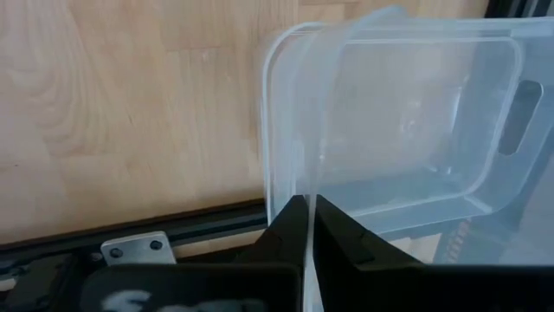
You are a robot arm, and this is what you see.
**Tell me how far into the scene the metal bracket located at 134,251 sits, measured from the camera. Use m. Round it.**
0.23 m

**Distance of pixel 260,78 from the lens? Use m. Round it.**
0.20 m

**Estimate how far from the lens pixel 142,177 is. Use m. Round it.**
0.22 m

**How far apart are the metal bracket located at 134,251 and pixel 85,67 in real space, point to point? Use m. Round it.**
0.14 m

